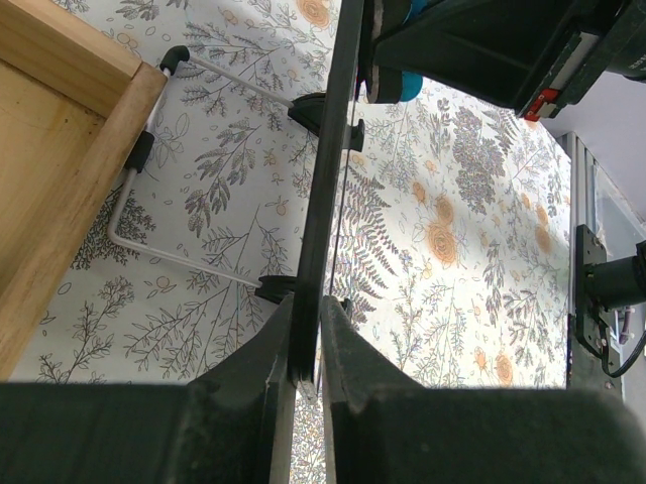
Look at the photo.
From the camera's viewpoint, the closer of pixel (611, 198) and pixel (143, 274) is pixel (143, 274).
The camera's distance to pixel (147, 139) comes out to 27 centimeters.
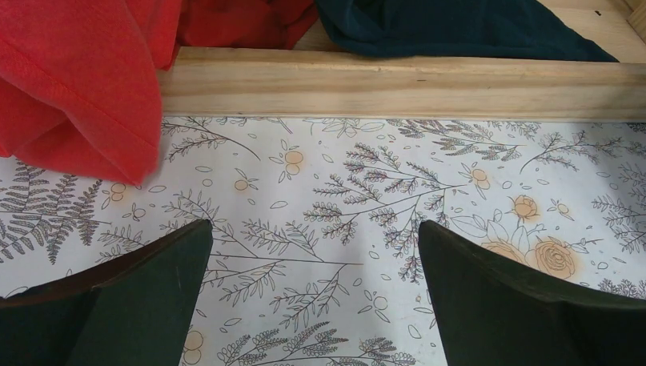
From the camera's viewpoint, the closer of pixel (72, 176) and pixel (592, 174) is pixel (72, 176).
The camera's distance to pixel (587, 108) comes out to 28 centimeters.
